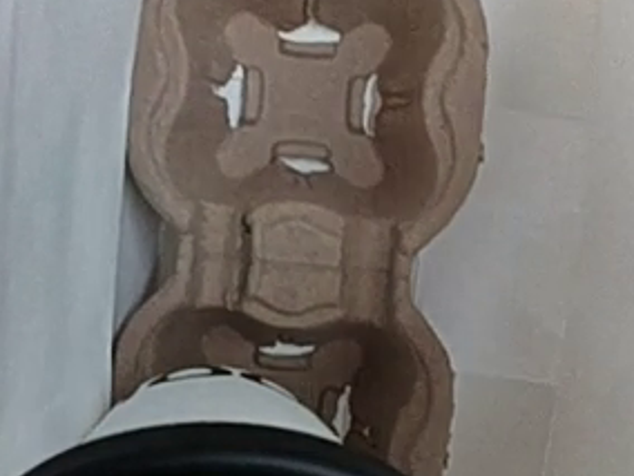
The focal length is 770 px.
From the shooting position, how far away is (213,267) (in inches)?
8.94

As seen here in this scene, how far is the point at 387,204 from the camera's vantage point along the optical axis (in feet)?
0.778

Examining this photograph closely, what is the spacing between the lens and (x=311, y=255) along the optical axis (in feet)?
0.747

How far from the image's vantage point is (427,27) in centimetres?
23.7

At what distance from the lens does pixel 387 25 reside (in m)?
0.251

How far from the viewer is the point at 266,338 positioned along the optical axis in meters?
0.237

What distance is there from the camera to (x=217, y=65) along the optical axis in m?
0.246

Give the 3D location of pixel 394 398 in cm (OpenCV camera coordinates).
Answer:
(2.4, 4.9, 23.5)

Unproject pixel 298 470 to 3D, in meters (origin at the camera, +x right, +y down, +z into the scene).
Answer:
(-0.002, 0.026, 0.084)

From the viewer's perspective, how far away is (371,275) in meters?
0.231

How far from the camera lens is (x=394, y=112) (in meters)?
0.247

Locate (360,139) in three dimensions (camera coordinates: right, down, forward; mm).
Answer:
(15, -33, 255)

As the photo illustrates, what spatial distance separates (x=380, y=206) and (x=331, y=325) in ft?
0.130
